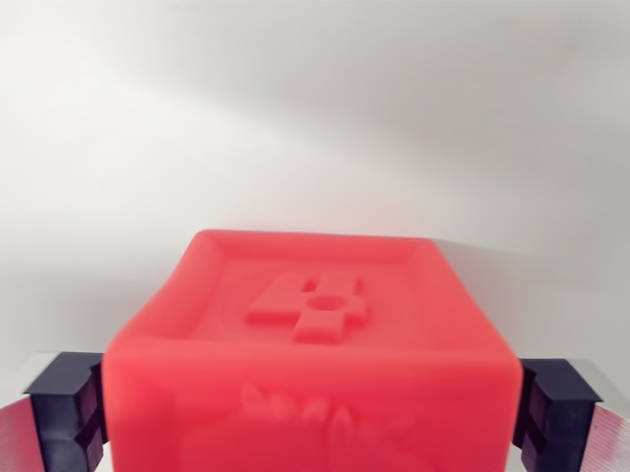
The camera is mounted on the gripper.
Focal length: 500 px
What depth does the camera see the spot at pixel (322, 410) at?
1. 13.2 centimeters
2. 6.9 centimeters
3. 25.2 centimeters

2. 6.9 centimeters

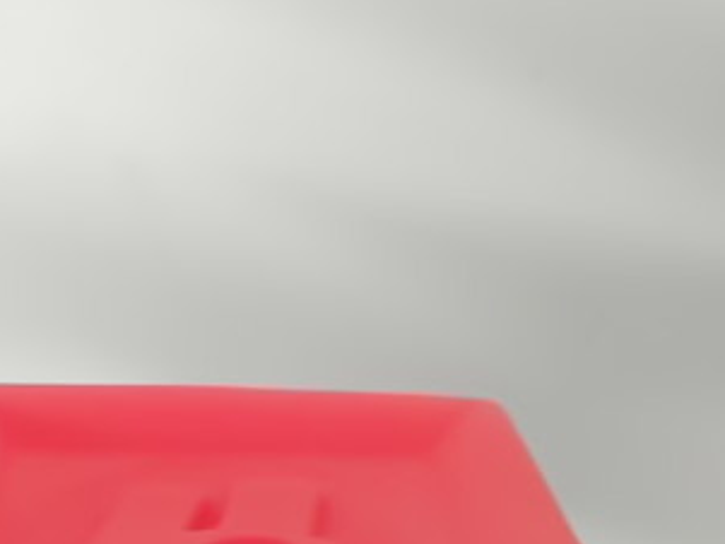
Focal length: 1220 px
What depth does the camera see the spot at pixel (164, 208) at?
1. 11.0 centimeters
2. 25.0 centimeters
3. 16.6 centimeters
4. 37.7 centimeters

2. 25.0 centimeters

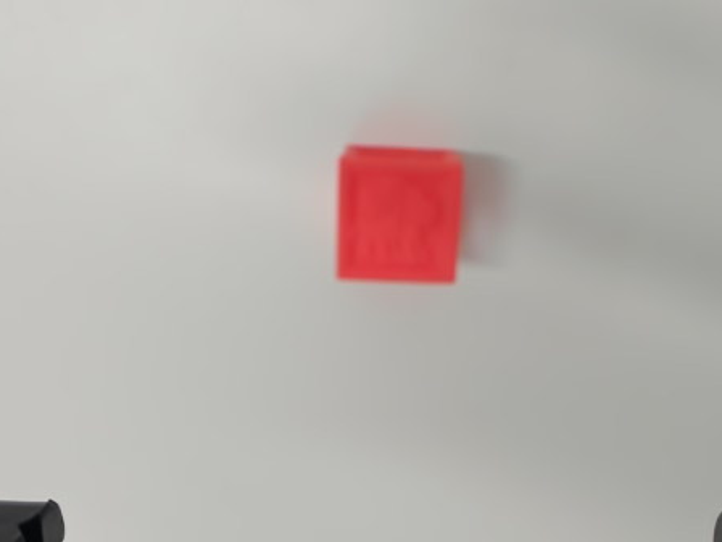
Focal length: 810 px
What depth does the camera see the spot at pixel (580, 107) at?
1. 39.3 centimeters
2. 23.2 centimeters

1. 39.3 centimeters

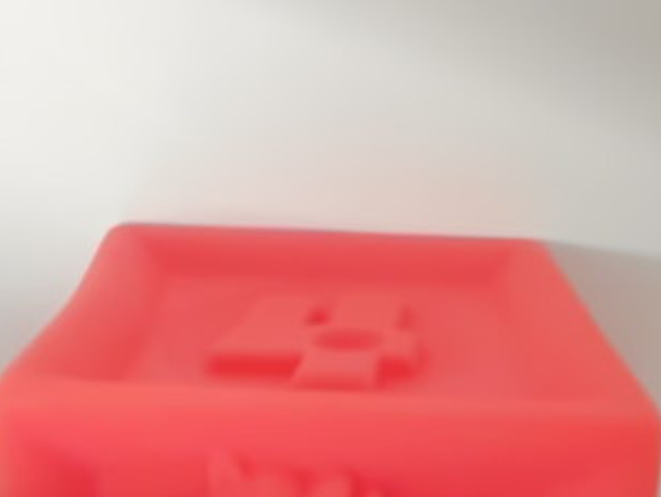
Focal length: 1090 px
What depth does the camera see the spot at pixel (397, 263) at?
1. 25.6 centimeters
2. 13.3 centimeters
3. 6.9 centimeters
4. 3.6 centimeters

2. 13.3 centimeters

